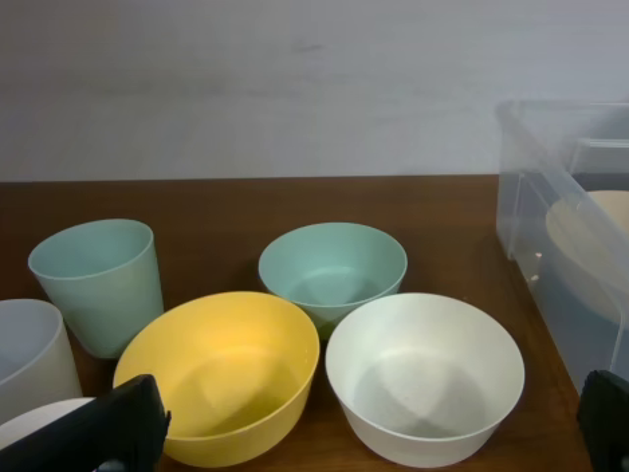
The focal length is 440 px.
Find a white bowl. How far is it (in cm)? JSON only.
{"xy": [424, 364], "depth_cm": 31.7}
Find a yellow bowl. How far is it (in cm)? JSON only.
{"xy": [228, 349], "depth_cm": 32.1}
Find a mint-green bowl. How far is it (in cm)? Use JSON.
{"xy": [331, 266], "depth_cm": 41.5}
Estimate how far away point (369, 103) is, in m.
0.572
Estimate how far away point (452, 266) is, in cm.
43.4
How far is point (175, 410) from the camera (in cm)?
28.0
